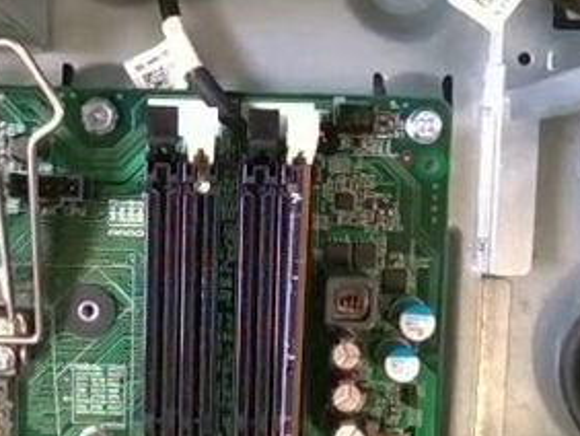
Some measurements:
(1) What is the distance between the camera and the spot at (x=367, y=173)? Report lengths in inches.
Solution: I'd say 7.3 inches.
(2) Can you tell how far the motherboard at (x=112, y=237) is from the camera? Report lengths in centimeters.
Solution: 18.0 centimeters.
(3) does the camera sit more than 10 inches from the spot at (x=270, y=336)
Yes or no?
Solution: no
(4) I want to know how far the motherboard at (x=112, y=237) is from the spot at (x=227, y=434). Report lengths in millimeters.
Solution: 51 millimeters or so.
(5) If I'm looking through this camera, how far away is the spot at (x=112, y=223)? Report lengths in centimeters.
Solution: Its depth is about 18.0 centimeters.
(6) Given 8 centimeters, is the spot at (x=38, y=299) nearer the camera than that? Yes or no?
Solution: no
